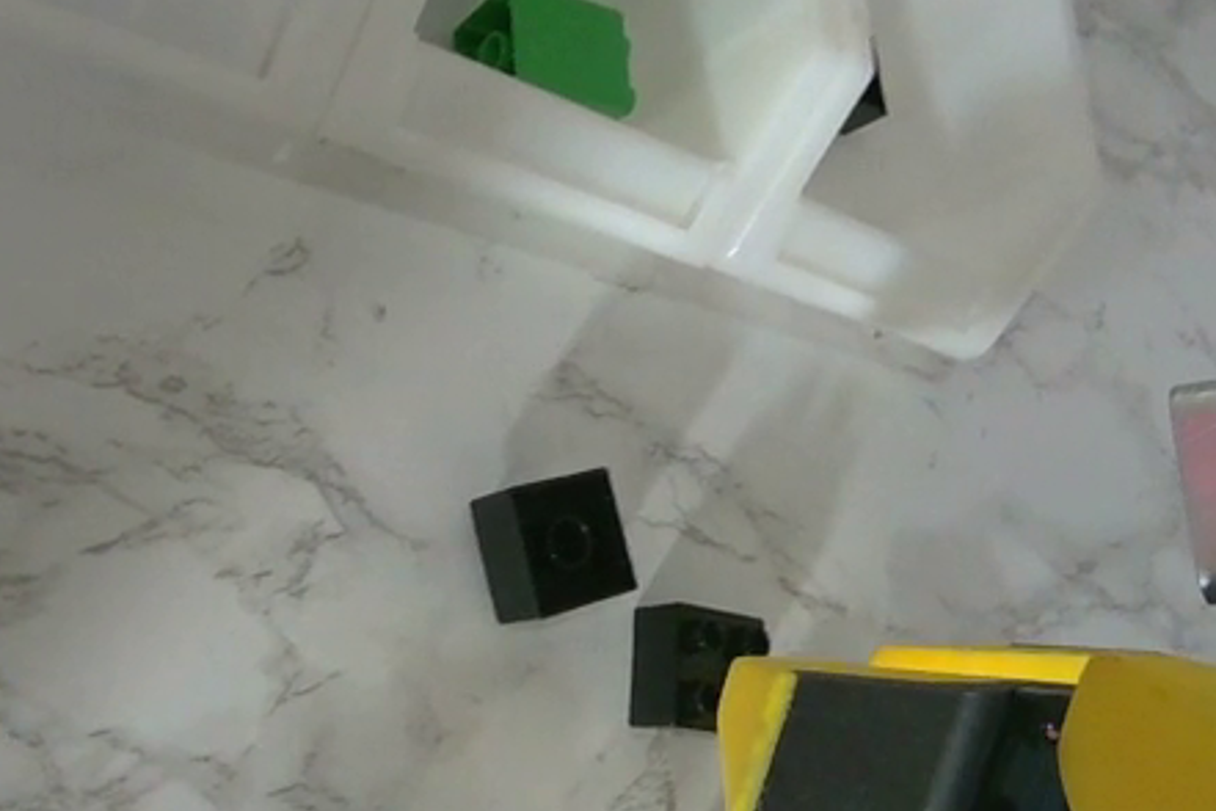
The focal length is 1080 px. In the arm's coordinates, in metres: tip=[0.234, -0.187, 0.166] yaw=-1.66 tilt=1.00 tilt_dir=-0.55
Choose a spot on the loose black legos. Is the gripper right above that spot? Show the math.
Loose black legos: at (552, 542)
Going straight down, the gripper lands at: (92, 715)
Offset right in the image ~ 0.097 m
Offset up in the image ~ 0.042 m
Image right, in the arm's axes = (cos(yaw), sin(yaw)) = (cos(-1.66), sin(-1.66)) = (-0.089, -0.996)
Image up, in the arm's axes = (-sin(yaw), cos(yaw)) = (0.996, -0.089)
Move = offset right * image right + offset up * image up = 0.097 * (-0.089, -0.996) + 0.042 * (0.996, -0.089) = (0.033, -0.100) m
Target = tip + move = (0.234, -0.187) + (0.033, -0.100) = (0.267, -0.287) m
Distance to move = sqrt(0.033**2 + (-0.100)**2) = 0.105 m
Lined up (within 0.02 m)? 0.105 >= 0.02, so no
